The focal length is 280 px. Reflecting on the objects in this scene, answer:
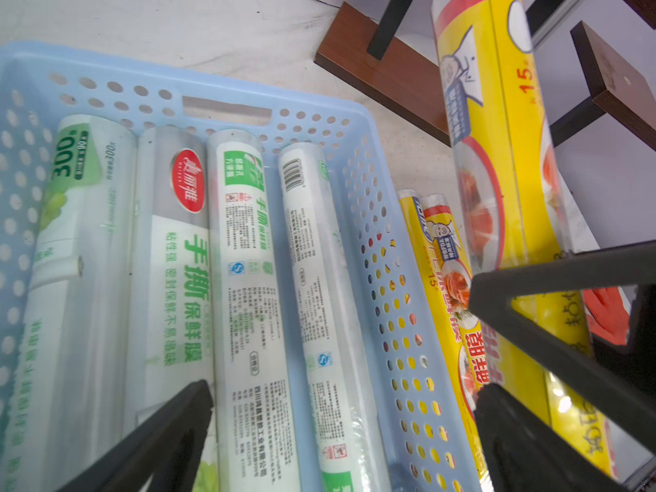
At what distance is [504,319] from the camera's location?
110 millimetres

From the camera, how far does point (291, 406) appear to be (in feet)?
0.638

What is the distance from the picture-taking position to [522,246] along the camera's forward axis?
112mm

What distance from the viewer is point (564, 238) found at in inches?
4.34

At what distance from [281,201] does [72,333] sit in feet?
0.563

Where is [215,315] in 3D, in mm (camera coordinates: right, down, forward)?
(-76, 44, 197)

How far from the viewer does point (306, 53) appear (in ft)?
1.294

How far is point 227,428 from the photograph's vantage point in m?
0.174

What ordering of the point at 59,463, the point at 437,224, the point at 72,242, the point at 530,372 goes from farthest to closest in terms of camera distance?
the point at 437,224 > the point at 72,242 > the point at 59,463 > the point at 530,372

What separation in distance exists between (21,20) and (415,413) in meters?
0.480

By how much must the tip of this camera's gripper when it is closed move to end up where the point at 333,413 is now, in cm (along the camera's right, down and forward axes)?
(-0.3, 6.0, 9.8)

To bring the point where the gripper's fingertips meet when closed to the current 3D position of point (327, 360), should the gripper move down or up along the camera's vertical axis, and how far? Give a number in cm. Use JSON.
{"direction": "down", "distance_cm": 2.9}

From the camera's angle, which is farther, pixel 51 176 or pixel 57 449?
pixel 51 176

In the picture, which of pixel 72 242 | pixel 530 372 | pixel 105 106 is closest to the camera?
pixel 530 372

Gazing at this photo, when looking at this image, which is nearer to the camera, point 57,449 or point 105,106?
point 57,449

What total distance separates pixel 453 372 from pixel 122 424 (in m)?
0.240

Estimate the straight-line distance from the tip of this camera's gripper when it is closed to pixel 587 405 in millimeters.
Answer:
94

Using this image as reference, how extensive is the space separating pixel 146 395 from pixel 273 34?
0.418 m

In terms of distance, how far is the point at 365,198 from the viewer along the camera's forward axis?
0.270 metres

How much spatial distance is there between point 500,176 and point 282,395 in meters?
0.177

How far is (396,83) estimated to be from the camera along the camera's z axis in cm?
41.8

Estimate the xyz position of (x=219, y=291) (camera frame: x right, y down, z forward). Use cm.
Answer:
(-7.5, 3.0, 20.1)

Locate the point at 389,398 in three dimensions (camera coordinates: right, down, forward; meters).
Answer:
(0.056, 0.126, 0.243)

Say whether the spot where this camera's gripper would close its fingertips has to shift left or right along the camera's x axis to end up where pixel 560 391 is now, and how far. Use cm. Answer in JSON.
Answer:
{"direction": "right", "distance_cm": 8.4}

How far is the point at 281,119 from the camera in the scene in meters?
0.251

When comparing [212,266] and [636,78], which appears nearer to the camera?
[212,266]

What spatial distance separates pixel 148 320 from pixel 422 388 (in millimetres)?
192
